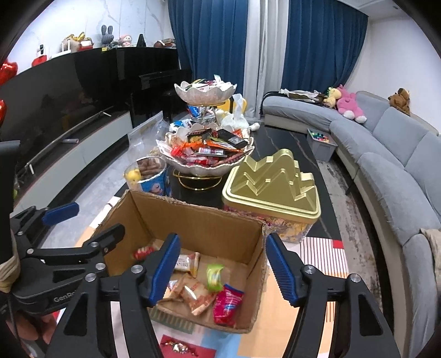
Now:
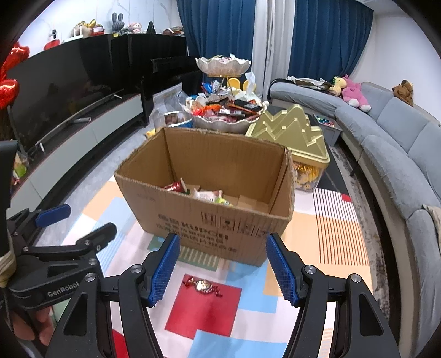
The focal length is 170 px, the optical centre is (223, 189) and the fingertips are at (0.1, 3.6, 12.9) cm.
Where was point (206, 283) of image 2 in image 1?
[182, 346]
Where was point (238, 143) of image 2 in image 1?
[209, 216]
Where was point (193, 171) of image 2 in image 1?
[167, 231]
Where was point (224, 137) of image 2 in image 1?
[193, 209]
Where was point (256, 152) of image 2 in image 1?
[230, 225]
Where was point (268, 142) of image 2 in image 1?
[243, 216]
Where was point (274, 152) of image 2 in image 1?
[251, 227]
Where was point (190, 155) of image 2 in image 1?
[161, 218]
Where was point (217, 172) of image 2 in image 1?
[192, 235]
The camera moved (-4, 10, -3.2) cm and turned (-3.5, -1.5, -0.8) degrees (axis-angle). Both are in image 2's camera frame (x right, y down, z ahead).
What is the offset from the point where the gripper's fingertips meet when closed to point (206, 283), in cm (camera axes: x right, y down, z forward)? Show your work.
Same point in image 1: (182, 346)
Lens distortion: too large to triangulate
Depth by eye: about 22.9 cm
Right of the camera: about -2.5 cm
Down from the camera: about 14.3 cm
From the fingertips = (right, down, depth) - fingertips = (-2.5, 14.3, 22.9) - (0.1, 3.6, 12.9) = (-2.6, 10.7, 10.0) cm
Between the fingers? no
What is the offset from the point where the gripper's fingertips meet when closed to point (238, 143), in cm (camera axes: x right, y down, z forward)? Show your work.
Same point in image 1: (209, 216)
Lens distortion: small
Without the rotation = (209, 216) rotated by (3.5, 1.5, 0.8) degrees = (213, 205)
Parallax in y = 205 - 143 = 62 px
Pixels from centre = 205 - 189 = 16 px
Depth = (focal length * move down - pixels from centre * move ahead) / parallax = (170 * 10 - 16 * (-3.2)) / 62 = (1700 - (-51.2)) / 62 = 1751.2 / 62 = 28.2 cm
Right of the camera: about 2.6 cm
Down from the camera: about -7.8 cm
From the fingertips = (right, down, depth) - fingertips = (2.6, -7.8, 28.2) - (0.1, 3.6, 12.9) = (2.5, -11.4, 15.3) cm
Between the fingers? no
